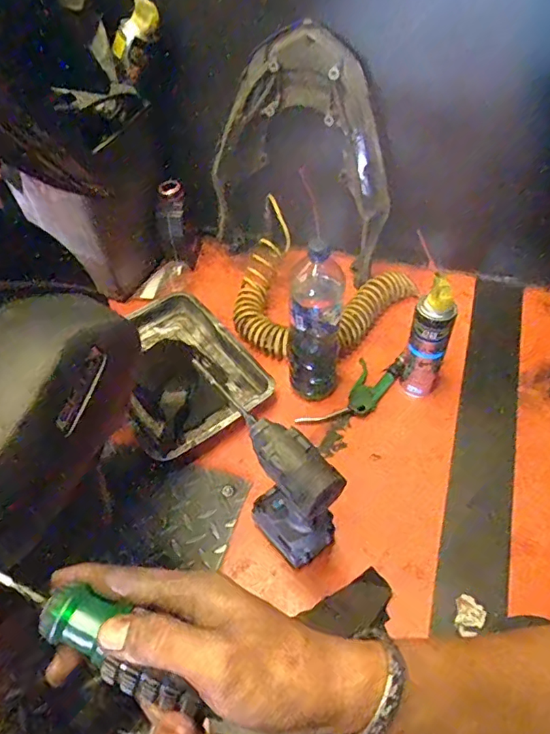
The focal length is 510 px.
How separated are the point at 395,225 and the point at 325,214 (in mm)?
156

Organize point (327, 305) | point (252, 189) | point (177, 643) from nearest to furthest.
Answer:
1. point (177, 643)
2. point (327, 305)
3. point (252, 189)

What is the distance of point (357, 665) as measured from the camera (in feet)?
0.846

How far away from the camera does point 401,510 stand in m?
0.803

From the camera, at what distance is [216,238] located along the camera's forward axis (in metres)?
1.160

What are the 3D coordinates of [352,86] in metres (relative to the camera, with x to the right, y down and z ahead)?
(0.128, -0.460, 0.835)

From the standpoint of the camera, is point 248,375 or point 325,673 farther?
point 248,375

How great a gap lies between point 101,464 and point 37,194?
51.0 cm

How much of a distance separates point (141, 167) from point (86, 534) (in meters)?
0.694

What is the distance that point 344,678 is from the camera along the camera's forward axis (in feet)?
0.818

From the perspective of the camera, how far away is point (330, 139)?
3.061 ft

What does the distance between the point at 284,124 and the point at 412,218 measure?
0.304 meters

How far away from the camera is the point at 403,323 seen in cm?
101.0

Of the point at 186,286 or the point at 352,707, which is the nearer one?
the point at 352,707

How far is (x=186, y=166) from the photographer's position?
1080mm

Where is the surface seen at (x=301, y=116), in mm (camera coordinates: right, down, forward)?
(48, -461, 934)

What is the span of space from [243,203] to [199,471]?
23.84 inches

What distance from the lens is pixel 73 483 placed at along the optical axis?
77.5 cm

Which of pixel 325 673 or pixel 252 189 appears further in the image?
pixel 252 189

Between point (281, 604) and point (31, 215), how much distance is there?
80.8 centimetres

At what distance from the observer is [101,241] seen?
3.319 ft

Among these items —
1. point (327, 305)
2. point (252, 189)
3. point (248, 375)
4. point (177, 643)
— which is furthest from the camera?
point (252, 189)

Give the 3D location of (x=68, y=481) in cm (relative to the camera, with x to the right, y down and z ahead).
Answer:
(-31.4, 17.3, 77.3)
